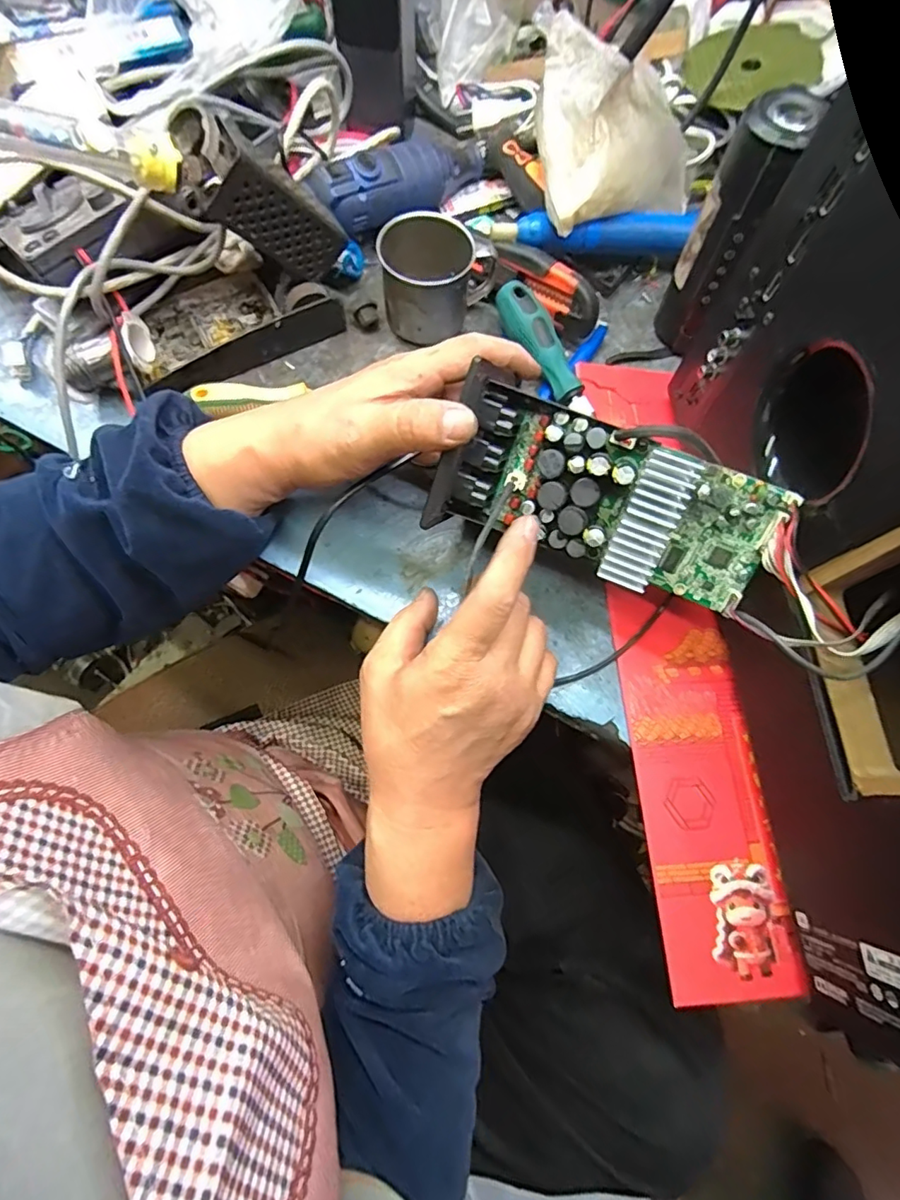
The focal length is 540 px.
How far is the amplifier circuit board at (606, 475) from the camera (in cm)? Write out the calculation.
Edges: (459, 400), (795, 508)
Physical size ~ 19.3 cm
Size in the image = sqrt((795 - 459)**2 + (508 - 400)**2) = 353 px
Distance from the camera = focal length * physical size / size in the image = 540 * 19.3 / 353 = 29.5 cm
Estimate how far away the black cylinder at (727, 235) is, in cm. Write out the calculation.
Edges: (802, 86), (655, 334)
Physical size ~ 19.4 cm
Size in the image = sqrt((802 - 655)**2 + (334 - 86)**2) = 288 px
Distance from the camera = focal length * physical size / size in the image = 540 * 19.4 / 288 = 36.4 cm
